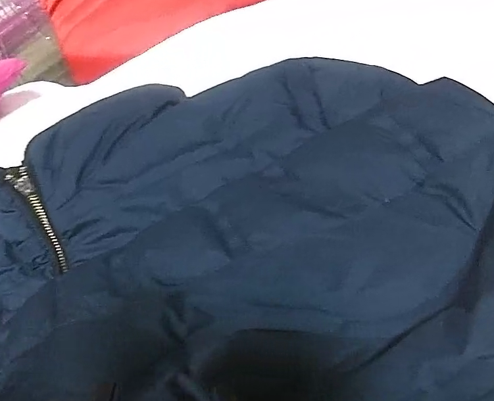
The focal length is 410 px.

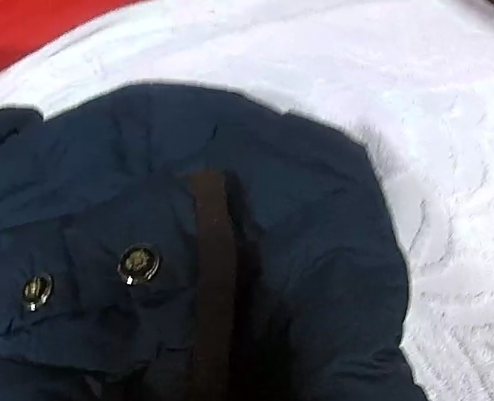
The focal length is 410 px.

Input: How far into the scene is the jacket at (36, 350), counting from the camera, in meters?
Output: 0.117
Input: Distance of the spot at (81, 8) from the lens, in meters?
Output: 0.531
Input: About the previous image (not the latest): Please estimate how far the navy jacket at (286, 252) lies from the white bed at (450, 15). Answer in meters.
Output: 0.344
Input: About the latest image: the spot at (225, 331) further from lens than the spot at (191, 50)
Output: no
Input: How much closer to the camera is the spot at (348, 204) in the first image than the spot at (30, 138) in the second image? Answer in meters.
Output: 0.041
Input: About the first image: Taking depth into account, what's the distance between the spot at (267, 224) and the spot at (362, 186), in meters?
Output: 0.045
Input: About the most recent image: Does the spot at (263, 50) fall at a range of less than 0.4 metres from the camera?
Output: yes
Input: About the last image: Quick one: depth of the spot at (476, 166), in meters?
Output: 0.200
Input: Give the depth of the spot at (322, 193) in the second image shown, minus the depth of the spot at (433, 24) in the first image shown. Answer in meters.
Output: -0.198
